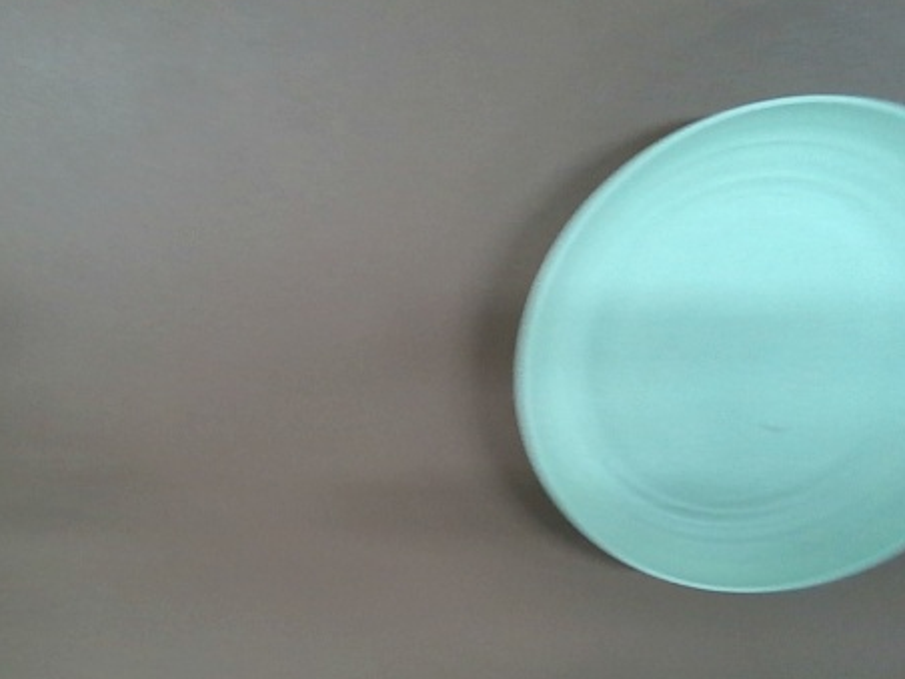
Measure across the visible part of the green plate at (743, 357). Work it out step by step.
Real size ~ 22.6 cm
Edges: (743, 107), (743, 589)
Size in pixels = 589 - 107 = 482 px
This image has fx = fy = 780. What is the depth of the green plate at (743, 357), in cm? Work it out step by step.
Distance from the camera = focal length * real size / size in pixels = 780 * 22.6 / 482 = 36.6 cm
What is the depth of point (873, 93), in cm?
33.4
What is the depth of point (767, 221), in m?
0.35
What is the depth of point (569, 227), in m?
0.34
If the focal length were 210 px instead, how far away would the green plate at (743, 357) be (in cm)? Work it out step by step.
Distance from the camera = focal length * real size / size in pixels = 210 * 22.6 / 482 = 9.8 cm
